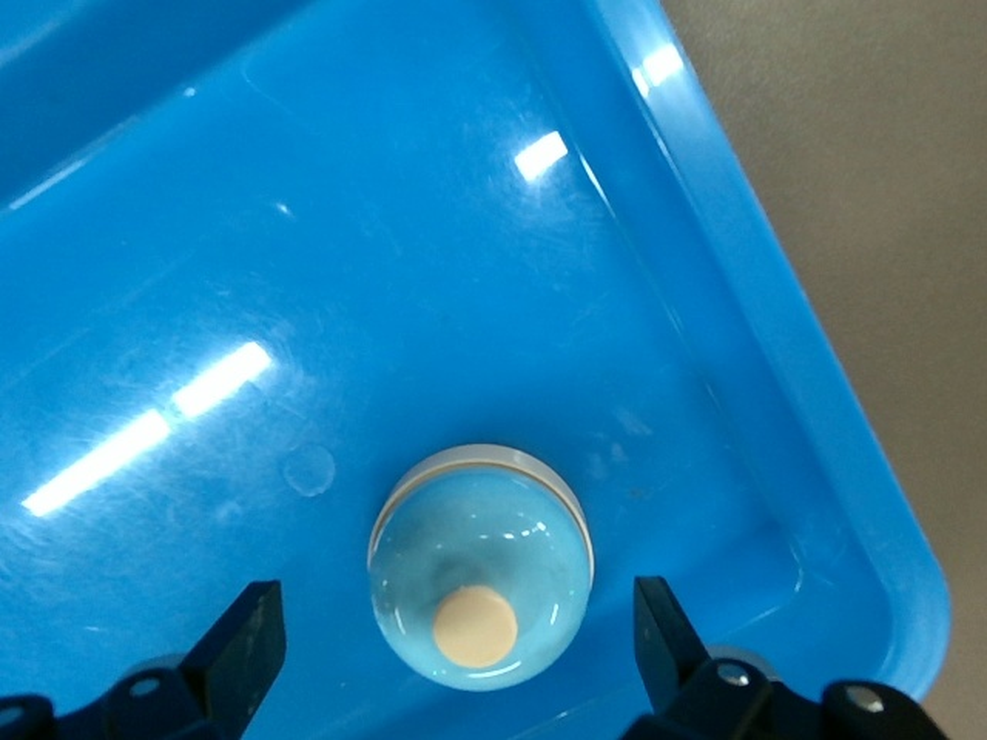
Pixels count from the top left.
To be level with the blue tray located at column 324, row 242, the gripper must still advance 15 mm.
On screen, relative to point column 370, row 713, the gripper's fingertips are higher.
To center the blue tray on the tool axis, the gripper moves 38 mm to the left and 95 mm up.
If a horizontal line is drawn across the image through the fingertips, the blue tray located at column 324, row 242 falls above it.
